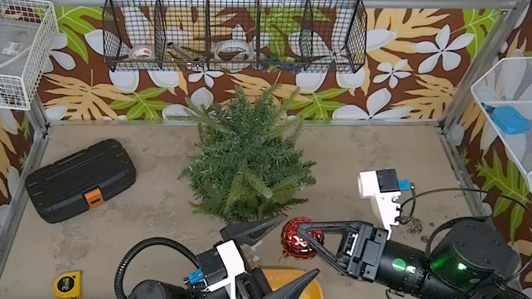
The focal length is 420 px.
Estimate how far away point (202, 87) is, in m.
1.176
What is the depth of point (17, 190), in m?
1.130
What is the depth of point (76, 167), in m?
1.043
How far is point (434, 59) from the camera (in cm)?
110.2
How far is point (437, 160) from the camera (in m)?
1.178
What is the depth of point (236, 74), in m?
1.148
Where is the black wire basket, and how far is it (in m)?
(159, 22), 0.981 m
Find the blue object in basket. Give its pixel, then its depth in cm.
(512, 120), 87.0 cm
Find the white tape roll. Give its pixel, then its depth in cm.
(234, 47), 100.5 cm
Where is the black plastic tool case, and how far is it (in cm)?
(69, 185), 102.4 cm
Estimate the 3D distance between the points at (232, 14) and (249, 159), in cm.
38.4
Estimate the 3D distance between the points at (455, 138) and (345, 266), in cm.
95.4
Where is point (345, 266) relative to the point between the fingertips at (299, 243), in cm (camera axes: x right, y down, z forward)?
4.5, 1.8, -4.5
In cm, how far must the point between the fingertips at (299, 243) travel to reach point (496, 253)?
21.0
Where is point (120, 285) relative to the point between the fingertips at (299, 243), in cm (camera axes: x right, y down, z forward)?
-22.1, 4.5, -3.0
